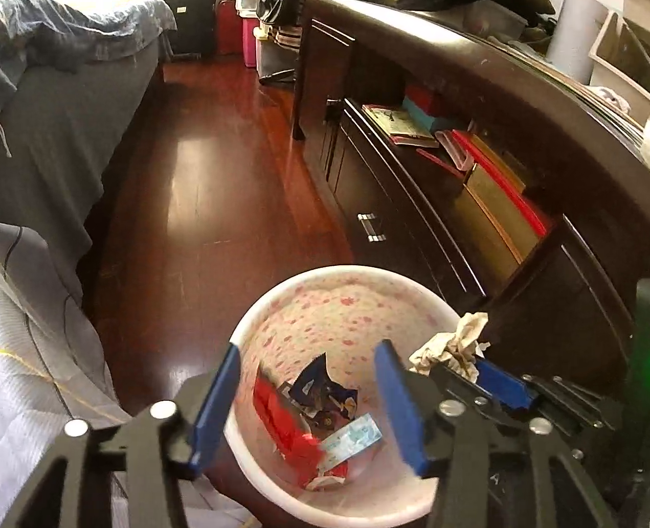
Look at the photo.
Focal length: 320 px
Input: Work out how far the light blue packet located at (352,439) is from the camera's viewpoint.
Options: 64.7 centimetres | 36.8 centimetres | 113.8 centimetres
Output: 36.8 centimetres
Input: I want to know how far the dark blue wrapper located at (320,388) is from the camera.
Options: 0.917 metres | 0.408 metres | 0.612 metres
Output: 0.408 metres
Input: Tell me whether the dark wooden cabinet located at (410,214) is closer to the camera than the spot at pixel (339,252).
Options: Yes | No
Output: Yes
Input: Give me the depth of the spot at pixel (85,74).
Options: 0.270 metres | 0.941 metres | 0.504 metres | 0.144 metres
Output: 0.504 metres
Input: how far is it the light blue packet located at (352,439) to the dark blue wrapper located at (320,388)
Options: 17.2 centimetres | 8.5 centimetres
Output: 8.5 centimetres
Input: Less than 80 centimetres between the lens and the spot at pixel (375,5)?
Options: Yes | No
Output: Yes
